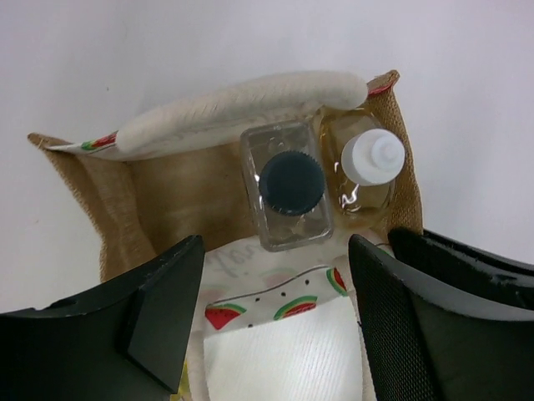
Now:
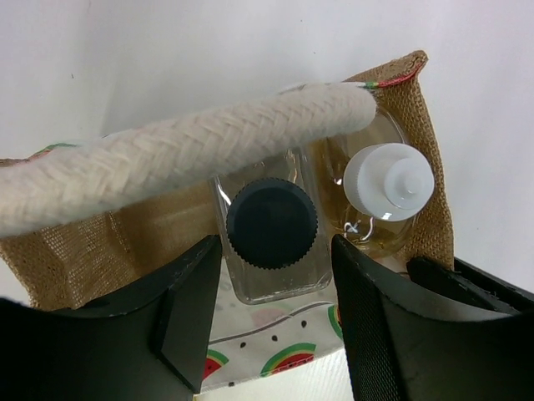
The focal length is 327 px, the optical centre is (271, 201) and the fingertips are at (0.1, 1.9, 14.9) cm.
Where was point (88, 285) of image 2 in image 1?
[128, 251]
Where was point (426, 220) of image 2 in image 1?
[402, 199]
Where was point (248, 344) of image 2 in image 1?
[261, 299]
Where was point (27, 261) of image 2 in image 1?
[97, 212]
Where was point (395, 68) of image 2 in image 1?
[377, 82]
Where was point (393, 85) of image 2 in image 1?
[375, 94]
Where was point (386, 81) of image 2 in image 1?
[370, 91]
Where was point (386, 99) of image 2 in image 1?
[371, 106]
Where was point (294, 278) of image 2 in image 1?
[304, 230]
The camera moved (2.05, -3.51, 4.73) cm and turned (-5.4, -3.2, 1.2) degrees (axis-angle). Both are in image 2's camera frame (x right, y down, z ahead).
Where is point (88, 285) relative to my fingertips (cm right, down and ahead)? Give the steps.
Same point in image 1: (128, 251)
Lens distortion: small
With the camera's turn undone = (128, 251) rotated by (5.4, 3.2, -1.2) degrees = (151, 222)
Parallax in x = 151 − 88 = 63 px
Pixels from centre = 151 − 271 = -120 px
Depth = (focal length × move right − pixels from centre × move ahead) / parallax = (327 × 2.05 − (-120) × 4.73) / 63 = (670.35 − (-567.6)) / 63 = 1237.95 / 63 = 19.7 cm
Right of the camera ≈ -11.2 cm
Down from the camera ≈ 5.1 cm
Offset = (right, down, depth) − fingertips = (-11.2, 5.1, 19.7) − (0.1, 1.9, 14.9) = (-11.3, 3.2, 4.8) cm
If I closed now, would that point be between the fingertips? no
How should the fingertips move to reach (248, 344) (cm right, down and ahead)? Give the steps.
Same point in image 1: (261, 299)
Lens distortion: small
With the camera's turn undone = (261, 299) rotated by (5.4, 3.2, -1.2) degrees = (281, 266)
Parallax in y = 266 − 344 = -78 px
Pixels from centre = 266 − 201 = 65 px
Depth = (focal length × move down − pixels from centre × move ahead) / parallax = (327 × (-3.51) − 65 × 4.73) / (-78) = (-1147.77 − 307.45) / (-78) = -1455.22 / (-78) = 18.7 cm
Right of the camera = (x − centre x) × depth / focal length = (248 − 271) × 18.7 / 327 = -1.3 cm
Down from the camera = (y − centre y) × depth / focal length = (344 − 201) × 18.7 / 327 = 8.2 cm
Offset = (right, down, depth) − fingertips = (-1.3, 8.2, 18.7) − (0.1, 1.9, 14.9) = (-1.4, 6.3, 3.8) cm
If I closed now, would that point be between the fingertips? no
